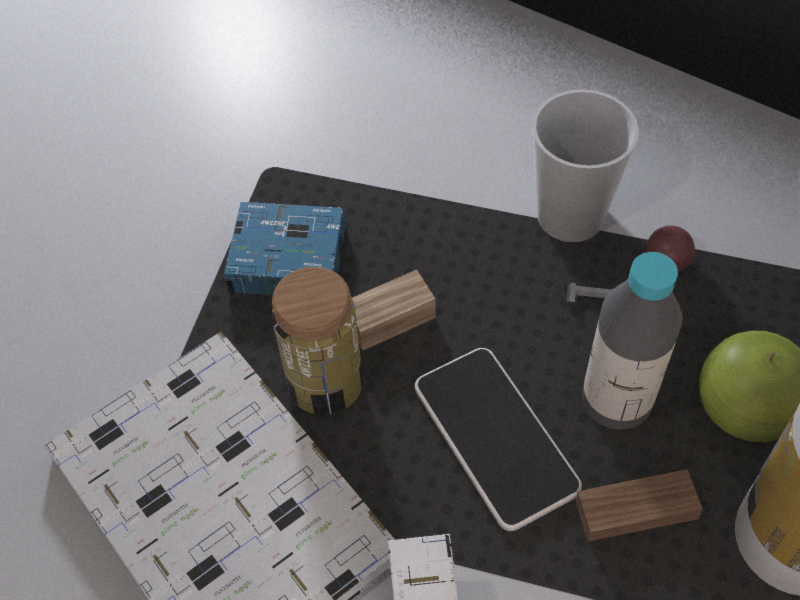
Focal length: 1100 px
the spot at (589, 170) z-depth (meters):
0.852
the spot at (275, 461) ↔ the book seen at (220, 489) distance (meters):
0.045
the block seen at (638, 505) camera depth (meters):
0.796
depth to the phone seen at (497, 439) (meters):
0.839
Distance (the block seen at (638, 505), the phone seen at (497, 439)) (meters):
0.115
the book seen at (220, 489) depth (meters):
0.806
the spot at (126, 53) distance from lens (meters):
1.093
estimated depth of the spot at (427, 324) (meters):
0.907
